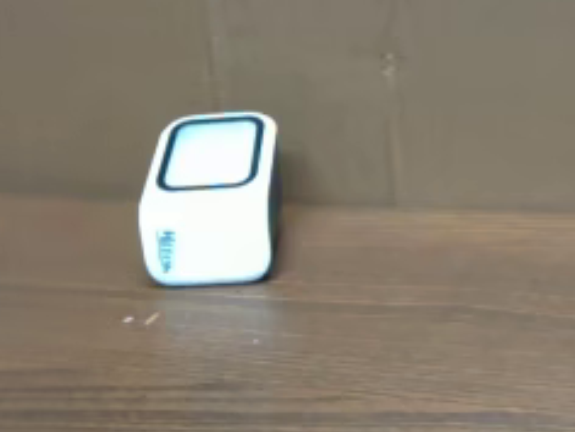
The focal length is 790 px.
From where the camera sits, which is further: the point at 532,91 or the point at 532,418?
the point at 532,91

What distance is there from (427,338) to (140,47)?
1.214ft

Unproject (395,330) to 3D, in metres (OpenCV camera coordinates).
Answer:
(0.067, 0.070, 0.479)

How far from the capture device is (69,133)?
752 millimetres

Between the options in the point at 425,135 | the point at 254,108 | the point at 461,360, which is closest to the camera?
the point at 461,360

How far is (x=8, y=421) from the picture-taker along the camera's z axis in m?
0.446

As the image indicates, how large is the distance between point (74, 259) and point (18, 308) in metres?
0.074

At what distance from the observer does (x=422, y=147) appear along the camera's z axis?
62.8 cm

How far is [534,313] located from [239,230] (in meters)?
0.202

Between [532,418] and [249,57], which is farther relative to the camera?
[249,57]

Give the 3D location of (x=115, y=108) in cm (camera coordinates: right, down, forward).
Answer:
(-14.9, -9.4, 72.2)

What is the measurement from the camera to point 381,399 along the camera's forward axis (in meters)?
0.419

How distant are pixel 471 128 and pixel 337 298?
18.5 cm

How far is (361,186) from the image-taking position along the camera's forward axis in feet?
2.171

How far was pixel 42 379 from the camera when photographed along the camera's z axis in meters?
0.481

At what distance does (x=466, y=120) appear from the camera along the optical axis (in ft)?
1.986

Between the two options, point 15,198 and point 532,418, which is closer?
point 532,418

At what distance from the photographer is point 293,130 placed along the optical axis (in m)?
0.664

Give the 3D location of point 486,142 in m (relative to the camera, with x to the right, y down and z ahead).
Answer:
(0.156, -0.057, 0.607)

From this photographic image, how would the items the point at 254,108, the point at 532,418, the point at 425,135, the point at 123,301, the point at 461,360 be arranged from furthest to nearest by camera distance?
the point at 254,108 > the point at 425,135 > the point at 123,301 > the point at 461,360 > the point at 532,418

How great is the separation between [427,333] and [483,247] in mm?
121

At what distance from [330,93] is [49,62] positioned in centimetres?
26.1

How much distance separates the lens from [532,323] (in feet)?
1.536
